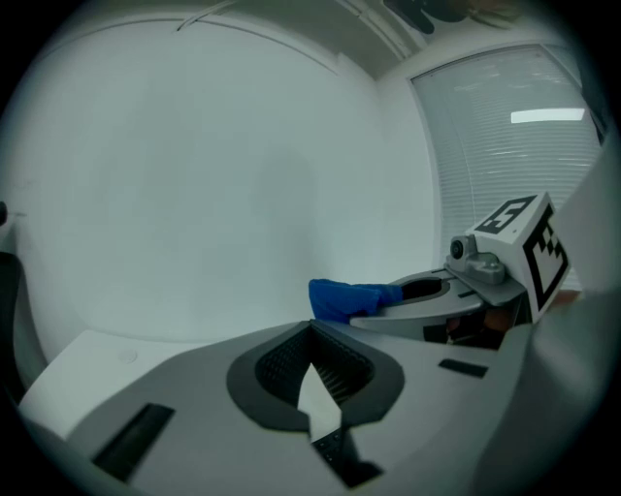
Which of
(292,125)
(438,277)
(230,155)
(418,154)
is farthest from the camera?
(418,154)

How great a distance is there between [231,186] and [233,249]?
0.178 meters

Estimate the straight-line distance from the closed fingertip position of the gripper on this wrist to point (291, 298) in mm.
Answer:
404

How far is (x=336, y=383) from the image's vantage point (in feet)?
0.231

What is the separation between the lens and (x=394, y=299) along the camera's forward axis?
112 mm

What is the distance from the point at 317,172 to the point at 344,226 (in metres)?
0.242

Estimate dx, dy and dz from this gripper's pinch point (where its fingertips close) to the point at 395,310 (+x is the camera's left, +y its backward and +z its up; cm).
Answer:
(-5.4, 1.5, 0.7)

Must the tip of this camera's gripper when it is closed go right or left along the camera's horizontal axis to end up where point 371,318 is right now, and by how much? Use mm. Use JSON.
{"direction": "right", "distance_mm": 35}

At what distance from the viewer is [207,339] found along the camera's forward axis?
337 millimetres

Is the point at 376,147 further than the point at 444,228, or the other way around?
the point at 376,147

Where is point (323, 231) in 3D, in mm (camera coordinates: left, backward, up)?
(-44, -544, 63)

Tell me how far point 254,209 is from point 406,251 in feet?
2.315

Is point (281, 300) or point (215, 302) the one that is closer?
point (215, 302)

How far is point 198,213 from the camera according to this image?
323 millimetres

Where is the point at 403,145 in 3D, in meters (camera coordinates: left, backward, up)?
(-0.534, -0.672, 0.600)

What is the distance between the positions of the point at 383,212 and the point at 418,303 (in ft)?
2.577

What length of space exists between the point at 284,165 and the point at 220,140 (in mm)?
212

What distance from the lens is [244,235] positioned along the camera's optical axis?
1.292 feet

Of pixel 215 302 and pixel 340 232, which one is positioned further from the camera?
pixel 340 232

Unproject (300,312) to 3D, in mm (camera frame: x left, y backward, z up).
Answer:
(42, -506, -236)

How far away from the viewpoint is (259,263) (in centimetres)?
42.4

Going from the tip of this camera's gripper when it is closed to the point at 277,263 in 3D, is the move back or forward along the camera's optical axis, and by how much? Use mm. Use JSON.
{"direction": "forward", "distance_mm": 345}

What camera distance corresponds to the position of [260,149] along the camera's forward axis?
39.5cm

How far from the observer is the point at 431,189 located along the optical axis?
0.562 metres

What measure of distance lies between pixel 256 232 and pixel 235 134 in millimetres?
313

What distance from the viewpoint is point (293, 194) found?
46.9 centimetres

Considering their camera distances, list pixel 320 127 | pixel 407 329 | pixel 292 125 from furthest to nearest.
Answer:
pixel 320 127 > pixel 292 125 > pixel 407 329
